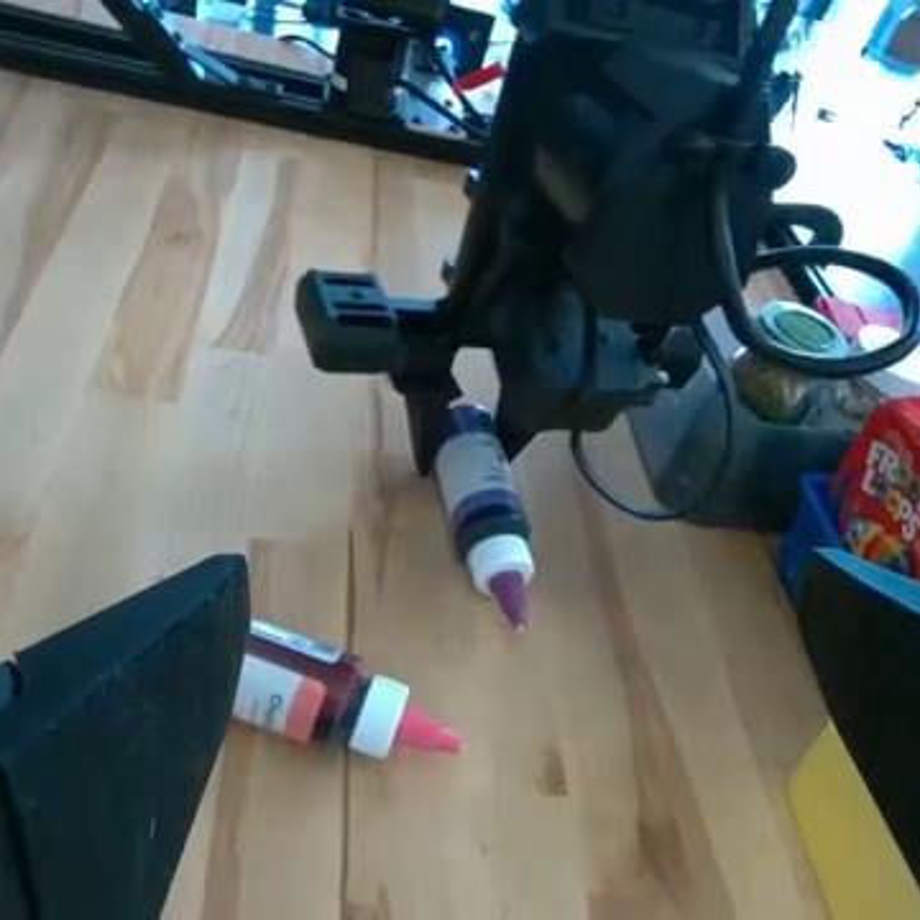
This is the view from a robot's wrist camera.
- If a tool must reach the purple-capped bottle at 474,468 from the side not facing the lid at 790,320, is that left or right, from the camera's view?
= left
- If someone blew on the yellow bin at 836,842 from the side facing the middle of the photo, which way would it drift in the image, right or left?
= right
- If the arm swaps the places of the lid and the purple-capped bottle at 474,468, which way does the purple-capped bottle at 474,468 travel in the image, right or left?
= right
- If the camera were level and pointing due south, would the yellow bin at 836,842 be toward the west or east?
= west
- With pixel columns counted from the left edge, is the red-capped bottle at 307,693's column minus the centre column negative or positive?
= negative
